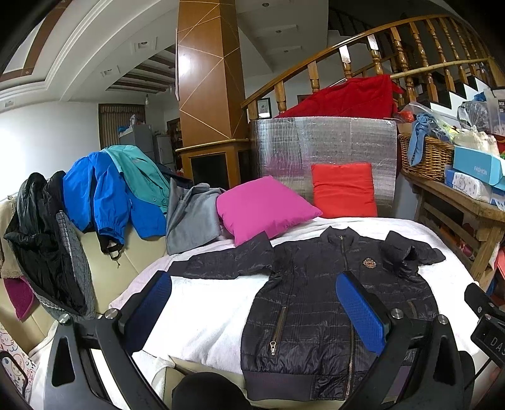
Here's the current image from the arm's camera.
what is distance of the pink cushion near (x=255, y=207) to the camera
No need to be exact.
~82 centimetres
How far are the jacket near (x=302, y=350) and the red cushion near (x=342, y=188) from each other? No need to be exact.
~98 centimetres
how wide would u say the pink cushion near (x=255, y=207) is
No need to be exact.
~36 centimetres
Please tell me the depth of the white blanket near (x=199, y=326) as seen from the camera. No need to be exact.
~42 centimetres
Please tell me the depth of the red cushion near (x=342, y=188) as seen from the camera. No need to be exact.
~107 centimetres
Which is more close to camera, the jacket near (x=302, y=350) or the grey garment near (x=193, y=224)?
the jacket
